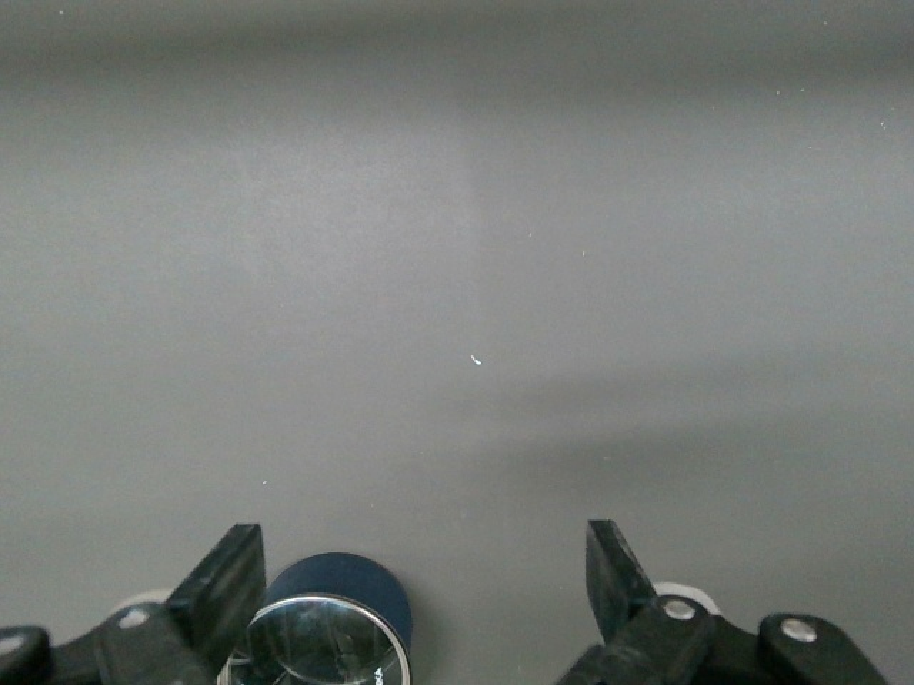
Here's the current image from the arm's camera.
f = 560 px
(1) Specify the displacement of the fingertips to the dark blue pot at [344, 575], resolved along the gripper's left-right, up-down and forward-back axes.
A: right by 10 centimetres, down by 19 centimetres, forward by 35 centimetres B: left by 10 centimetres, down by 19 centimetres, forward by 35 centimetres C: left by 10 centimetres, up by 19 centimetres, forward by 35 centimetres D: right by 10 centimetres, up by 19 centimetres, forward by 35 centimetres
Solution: B
